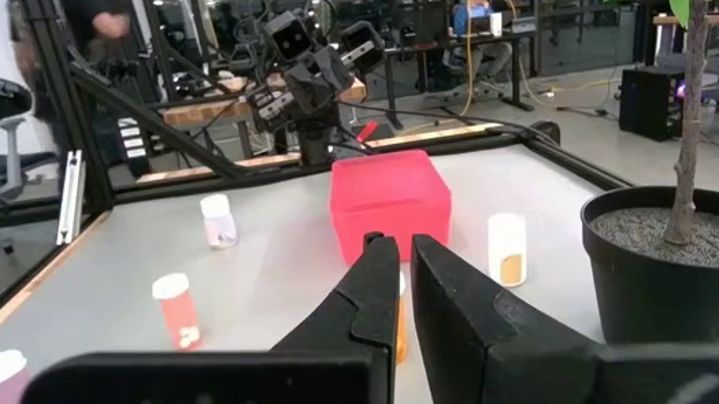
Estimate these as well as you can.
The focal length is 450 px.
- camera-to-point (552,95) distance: 185 inches
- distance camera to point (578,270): 16 inches
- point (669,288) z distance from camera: 10 inches
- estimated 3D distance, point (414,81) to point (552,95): 59 inches
